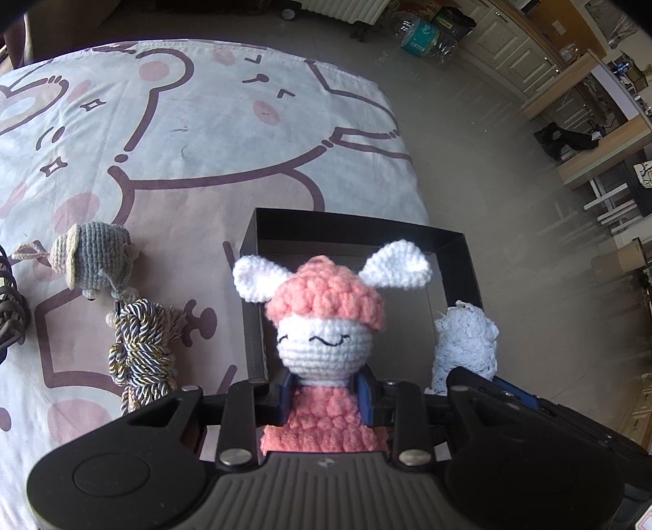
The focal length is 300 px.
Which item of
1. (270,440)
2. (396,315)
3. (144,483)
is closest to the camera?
(144,483)

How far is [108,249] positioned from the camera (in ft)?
0.545

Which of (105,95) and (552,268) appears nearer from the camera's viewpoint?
(105,95)

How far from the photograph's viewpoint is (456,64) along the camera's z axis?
113.7 cm

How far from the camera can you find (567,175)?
4.039ft

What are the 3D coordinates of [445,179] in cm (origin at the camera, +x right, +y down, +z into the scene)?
(30.4, -30.3, 69.8)

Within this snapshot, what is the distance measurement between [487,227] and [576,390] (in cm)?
65.0

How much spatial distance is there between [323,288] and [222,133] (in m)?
0.253

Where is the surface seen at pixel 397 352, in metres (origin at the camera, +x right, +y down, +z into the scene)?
(0.068, 0.052, 0.282)

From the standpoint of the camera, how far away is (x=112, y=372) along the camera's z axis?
0.506 ft

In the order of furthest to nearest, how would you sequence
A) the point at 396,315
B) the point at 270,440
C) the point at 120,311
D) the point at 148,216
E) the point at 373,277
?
the point at 396,315
the point at 148,216
the point at 120,311
the point at 373,277
the point at 270,440

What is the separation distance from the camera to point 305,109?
335 millimetres

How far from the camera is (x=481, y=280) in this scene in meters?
0.638

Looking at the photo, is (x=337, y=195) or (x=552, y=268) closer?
(x=337, y=195)

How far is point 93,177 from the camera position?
0.684ft

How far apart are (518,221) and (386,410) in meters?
0.968

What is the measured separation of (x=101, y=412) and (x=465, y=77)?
5.744 feet

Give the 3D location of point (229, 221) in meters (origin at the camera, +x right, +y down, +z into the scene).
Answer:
(-0.086, -0.067, 0.253)

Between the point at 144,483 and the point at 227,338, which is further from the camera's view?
the point at 227,338

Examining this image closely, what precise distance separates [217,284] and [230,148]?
0.149 meters

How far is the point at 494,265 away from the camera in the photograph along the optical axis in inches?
26.76

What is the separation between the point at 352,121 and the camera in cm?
35.9

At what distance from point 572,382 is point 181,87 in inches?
47.56
